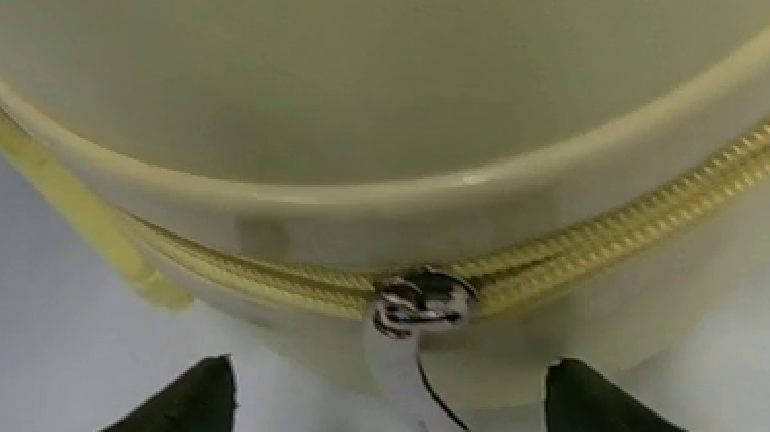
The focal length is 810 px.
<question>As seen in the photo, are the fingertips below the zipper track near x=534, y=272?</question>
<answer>yes</answer>
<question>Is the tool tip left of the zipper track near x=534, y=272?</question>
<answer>yes</answer>
